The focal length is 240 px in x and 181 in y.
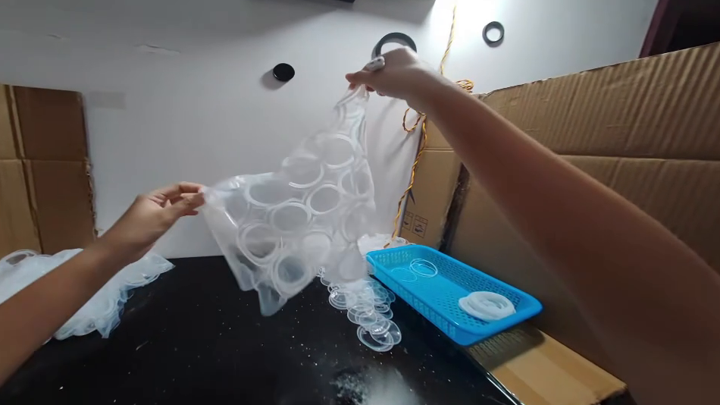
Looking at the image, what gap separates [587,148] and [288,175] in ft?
1.594

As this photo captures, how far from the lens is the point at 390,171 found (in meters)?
0.747

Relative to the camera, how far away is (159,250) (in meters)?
0.560

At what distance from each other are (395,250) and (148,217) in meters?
0.593

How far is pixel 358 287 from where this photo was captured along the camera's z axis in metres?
0.577

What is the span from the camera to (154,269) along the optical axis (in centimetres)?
49.5

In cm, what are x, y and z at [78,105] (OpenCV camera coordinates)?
(-56.7, -25.4, 34.3)

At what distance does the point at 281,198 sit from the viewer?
31.3cm

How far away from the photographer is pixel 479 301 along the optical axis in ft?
1.881

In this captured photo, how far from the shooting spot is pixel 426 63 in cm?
65.6

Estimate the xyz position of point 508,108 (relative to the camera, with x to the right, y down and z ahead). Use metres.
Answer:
(0.308, -0.266, 0.543)

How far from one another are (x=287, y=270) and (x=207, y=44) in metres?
0.661

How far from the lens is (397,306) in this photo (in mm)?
554

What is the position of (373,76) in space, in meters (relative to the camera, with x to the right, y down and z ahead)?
(0.015, -0.165, 0.222)

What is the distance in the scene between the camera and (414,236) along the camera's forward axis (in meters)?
0.792

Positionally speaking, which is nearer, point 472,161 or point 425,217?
point 472,161

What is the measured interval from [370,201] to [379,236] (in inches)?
16.81

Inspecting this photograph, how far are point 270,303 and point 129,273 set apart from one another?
1.344 feet

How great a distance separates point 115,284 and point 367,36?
94.5 cm
